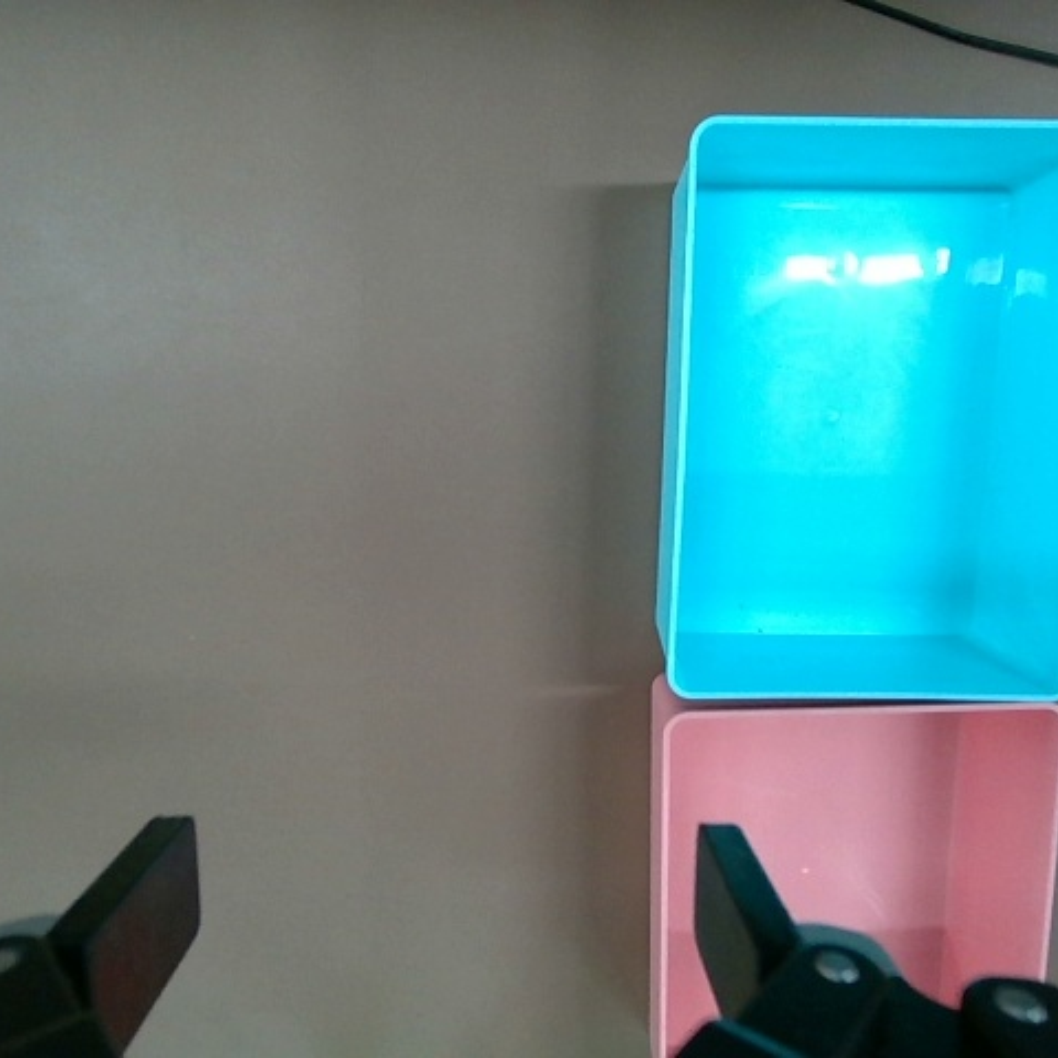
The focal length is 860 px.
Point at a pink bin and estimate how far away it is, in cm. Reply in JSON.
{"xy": [898, 825], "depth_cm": 61.5}
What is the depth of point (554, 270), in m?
0.555
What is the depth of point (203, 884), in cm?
62.5
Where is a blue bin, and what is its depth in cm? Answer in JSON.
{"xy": [898, 292], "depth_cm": 55.7}
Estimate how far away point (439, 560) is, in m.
0.586
